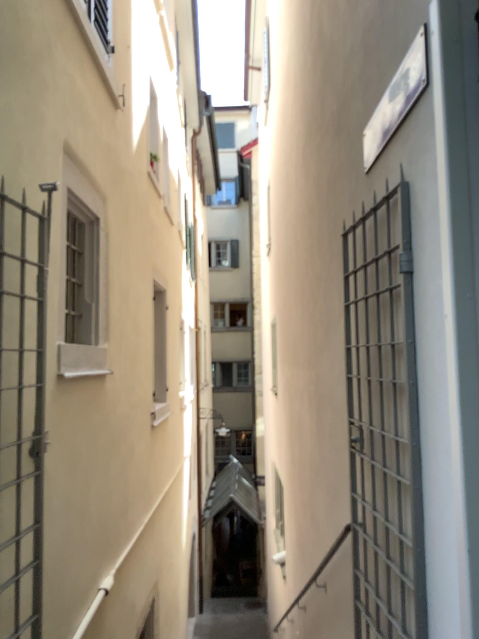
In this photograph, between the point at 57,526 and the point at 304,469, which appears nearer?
the point at 57,526

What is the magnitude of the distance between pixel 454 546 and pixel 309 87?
3.73 m

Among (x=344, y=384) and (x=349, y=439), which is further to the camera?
(x=344, y=384)

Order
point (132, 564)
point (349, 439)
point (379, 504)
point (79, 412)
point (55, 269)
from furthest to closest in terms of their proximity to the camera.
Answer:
point (132, 564) → point (79, 412) → point (349, 439) → point (55, 269) → point (379, 504)

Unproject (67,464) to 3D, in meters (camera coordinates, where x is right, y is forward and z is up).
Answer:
(-1.01, 3.06, -0.85)

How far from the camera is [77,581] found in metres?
3.15

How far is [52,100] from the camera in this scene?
109 inches

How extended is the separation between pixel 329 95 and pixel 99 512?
325cm

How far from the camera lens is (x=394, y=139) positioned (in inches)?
83.2

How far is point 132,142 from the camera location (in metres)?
4.88

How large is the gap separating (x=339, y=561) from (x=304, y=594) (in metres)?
0.92

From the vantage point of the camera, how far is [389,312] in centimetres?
217

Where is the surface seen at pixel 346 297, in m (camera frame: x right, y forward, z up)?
(0.59, 2.92, 0.11)

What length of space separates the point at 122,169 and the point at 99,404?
2.05 m

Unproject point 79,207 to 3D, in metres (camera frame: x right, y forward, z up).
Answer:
(-1.05, 3.43, 0.72)

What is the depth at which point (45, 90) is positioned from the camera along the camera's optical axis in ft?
8.74

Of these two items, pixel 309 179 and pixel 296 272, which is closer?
pixel 309 179

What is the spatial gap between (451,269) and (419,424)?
60cm

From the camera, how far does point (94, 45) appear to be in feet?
11.8

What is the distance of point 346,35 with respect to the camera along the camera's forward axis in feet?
9.74

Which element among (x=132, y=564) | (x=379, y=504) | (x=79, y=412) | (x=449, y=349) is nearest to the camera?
(x=449, y=349)

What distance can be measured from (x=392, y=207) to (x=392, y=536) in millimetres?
1340

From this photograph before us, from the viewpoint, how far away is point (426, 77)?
1706mm
